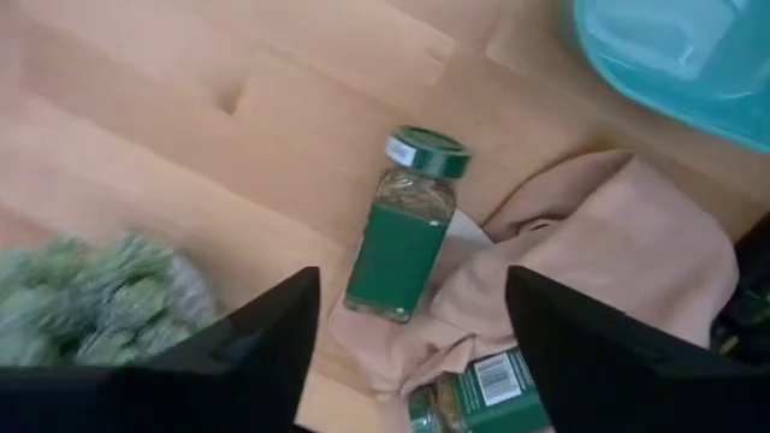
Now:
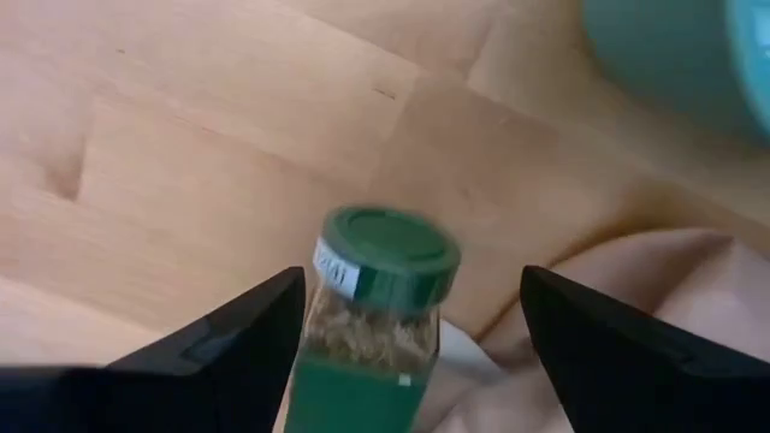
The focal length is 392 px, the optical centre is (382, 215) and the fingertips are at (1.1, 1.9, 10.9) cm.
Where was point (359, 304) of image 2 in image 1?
[413, 170]
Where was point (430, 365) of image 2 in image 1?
[450, 216]
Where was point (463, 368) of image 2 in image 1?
[469, 243]
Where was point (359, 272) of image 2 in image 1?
[415, 150]
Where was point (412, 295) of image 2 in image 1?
[443, 167]
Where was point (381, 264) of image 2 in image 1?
[428, 147]
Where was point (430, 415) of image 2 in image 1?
[445, 267]
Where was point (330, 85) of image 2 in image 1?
[401, 50]
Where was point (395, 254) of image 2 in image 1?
[435, 145]
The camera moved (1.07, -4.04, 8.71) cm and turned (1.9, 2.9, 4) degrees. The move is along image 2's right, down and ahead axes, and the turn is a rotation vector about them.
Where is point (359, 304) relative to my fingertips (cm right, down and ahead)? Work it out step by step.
Same point in image 1: (413, 170)
Lens distortion: small
Corrected for the turn = (413, 170) rotated by (-1.9, -2.9, -4) degrees = (390, 182)
Shift in y = 182 − 304 = -122 px
Pixels from centre = 182 − 215 = -33 px
Depth = (focal length × move down − pixels from centre × move ahead) / shift = (392 × (-4.04) − (-33) × 8.71) / (-122) = (-1583.68 − (-287.43)) / (-122) = -1296.25 / (-122) = 10.6 cm
Right of the camera = (x − centre x) × depth / focal length = (359 − 382) × 10.6 / 392 = -0.6 cm
Down from the camera = (y − centre y) × depth / focal length = (304 − 215) × 10.6 / 392 = 2.4 cm
Offset = (right, down, depth) − fingertips = (-0.6, 2.4, 10.6) − (1.1, 1.9, 10.9) = (-1.7, 0.5, -0.3) cm
If I closed now, would that point be between the fingertips? yes
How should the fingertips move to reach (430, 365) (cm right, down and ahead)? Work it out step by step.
Same point in image 1: (450, 216)
Lens distortion: small
Corrected for the turn = (450, 216) rotated by (-1.9, -2.9, -4) degrees = (430, 225)
Shift in y = 225 − 365 = -140 px
Pixels from centre = 225 − 215 = 10 px
Depth = (focal length × move down − pixels from centre × move ahead) / shift = (392 × (-4.04) − 10 × 8.71) / (-140) = (-1583.68 − 87.1) / (-140) = -1670.78 / (-140) = 11.9 cm
Right of the camera = (x − centre x) × depth / focal length = (430 − 382) × 11.9 / 392 = 1.5 cm
Down from the camera = (y − centre y) × depth / focal length = (365 − 215) × 11.9 / 392 = 4.6 cm
Offset = (right, down, depth) − fingertips = (1.5, 4.6, 11.9) − (1.1, 1.9, 10.9) = (0.4, 2.7, 1.0) cm
If I closed now, would that point be between the fingertips? no
